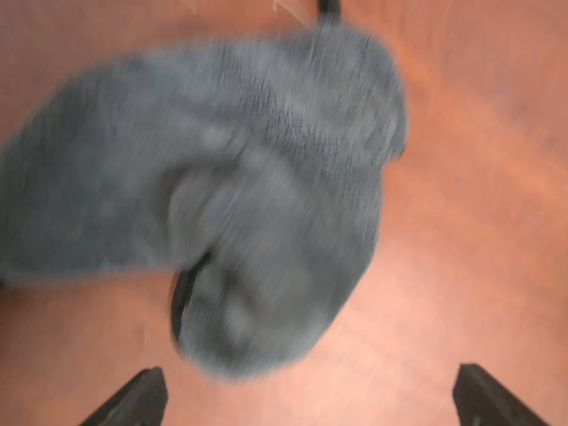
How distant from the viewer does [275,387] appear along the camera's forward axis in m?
0.19

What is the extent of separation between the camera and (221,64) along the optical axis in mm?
170

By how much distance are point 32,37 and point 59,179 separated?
0.08 meters

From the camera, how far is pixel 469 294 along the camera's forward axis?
0.647 feet

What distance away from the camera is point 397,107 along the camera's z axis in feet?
0.59

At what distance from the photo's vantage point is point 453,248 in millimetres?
195

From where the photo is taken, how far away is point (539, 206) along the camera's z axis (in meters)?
0.20

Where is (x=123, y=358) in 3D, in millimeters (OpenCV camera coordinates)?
(-88, 75, 185)

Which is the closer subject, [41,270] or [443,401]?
[41,270]

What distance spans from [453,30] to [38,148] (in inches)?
9.84

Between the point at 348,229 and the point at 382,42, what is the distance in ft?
0.35

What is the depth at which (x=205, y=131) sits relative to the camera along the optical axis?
167 millimetres

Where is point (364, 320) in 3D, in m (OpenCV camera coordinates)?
(0.051, 0.063, 0.193)

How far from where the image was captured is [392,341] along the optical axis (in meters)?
0.20

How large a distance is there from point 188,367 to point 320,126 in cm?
14.9

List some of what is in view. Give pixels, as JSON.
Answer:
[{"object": "cloth", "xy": [211, 184]}]

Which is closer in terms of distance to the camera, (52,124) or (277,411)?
(52,124)
